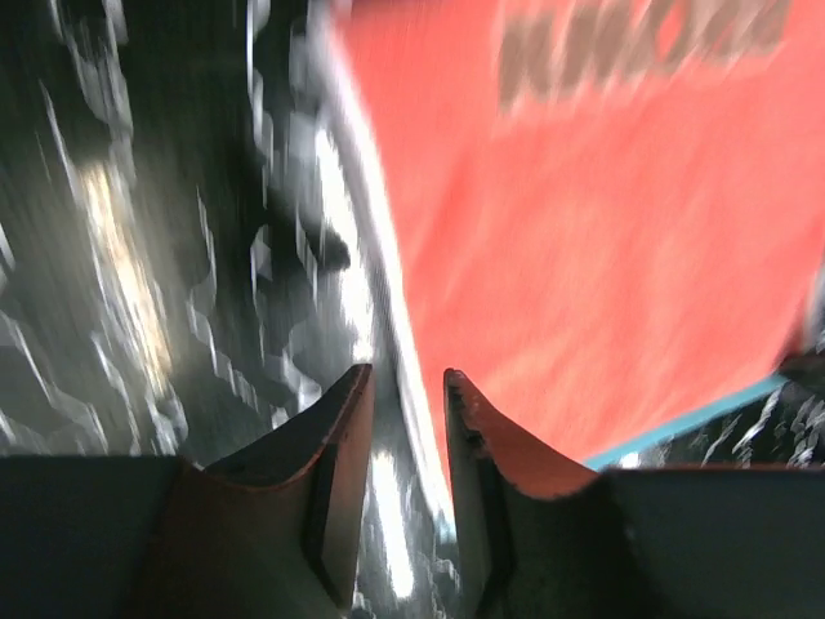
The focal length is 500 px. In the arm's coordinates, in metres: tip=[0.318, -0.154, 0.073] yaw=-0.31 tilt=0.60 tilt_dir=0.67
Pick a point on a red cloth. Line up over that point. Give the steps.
Red cloth: pixel (611, 241)
Spot straight below the gripper: (354, 307)
Offset right in the picture ≈ 0.113 m
Offset up in the picture ≈ 0.022 m
Picture right, in the arm's axes = (cos(yaw), sin(yaw)) = (cos(-0.31), sin(-0.31)) = (0.952, -0.305)
Picture up, in the arm's axes = (-sin(yaw), cos(yaw)) = (0.305, 0.952)
Move = offset right × picture right + offset up × picture up = 0.113 × (0.952, -0.305) + 0.022 × (0.305, 0.952) = (0.114, -0.014) m
New position = tip + move = (0.318, -0.154) + (0.114, -0.014) = (0.432, -0.168) m
Length of the move = √(0.114² + (-0.014)²) = 0.115 m
Lined up before moving (within 0.02 m)? 0.115 ≥ 0.02, so no
